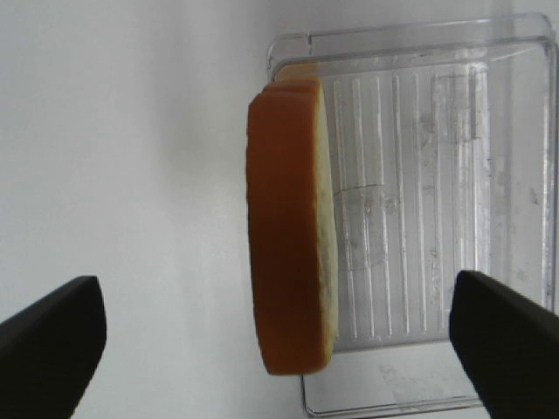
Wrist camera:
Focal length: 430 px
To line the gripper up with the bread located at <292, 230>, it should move 0.4 centimetres right and 2.0 centimetres up.
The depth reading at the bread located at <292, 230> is 11.8 centimetres.
